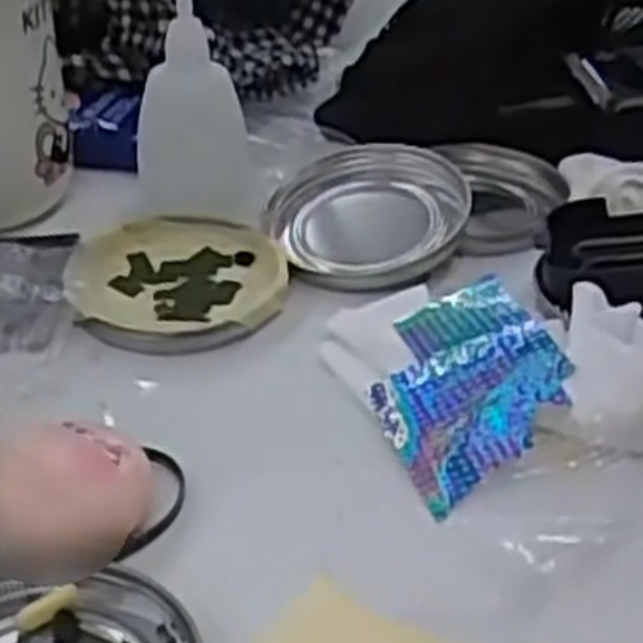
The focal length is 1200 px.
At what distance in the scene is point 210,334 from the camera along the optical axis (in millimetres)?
414

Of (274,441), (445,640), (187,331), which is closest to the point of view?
(445,640)

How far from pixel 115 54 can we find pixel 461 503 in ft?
0.992

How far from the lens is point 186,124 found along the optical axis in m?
0.468

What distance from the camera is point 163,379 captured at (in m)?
0.400

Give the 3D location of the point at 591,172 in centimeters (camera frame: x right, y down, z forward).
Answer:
(10.6, -5.9, 48.5)

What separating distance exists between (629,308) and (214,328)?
0.138 m

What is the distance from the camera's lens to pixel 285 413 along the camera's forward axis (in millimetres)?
385

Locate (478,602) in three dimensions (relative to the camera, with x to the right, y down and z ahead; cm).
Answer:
(4.1, 7.4, 31.7)

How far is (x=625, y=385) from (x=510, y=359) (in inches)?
1.36

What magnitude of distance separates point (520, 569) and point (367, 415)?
3.12 inches

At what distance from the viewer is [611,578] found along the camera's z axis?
0.323 m

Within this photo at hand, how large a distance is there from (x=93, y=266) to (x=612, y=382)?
0.194 m

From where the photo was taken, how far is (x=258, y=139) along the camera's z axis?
0.509 m

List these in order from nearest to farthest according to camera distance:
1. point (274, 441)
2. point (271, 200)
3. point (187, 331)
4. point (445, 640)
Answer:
point (445, 640)
point (274, 441)
point (187, 331)
point (271, 200)

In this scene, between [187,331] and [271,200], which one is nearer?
[187,331]

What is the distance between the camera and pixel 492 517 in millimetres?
339

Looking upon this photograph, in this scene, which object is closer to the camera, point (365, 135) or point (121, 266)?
point (121, 266)

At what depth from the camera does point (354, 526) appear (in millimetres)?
343

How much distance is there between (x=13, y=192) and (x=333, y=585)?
9.30 inches

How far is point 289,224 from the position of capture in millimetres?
487

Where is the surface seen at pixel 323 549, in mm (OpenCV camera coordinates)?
(0, 64, 337)
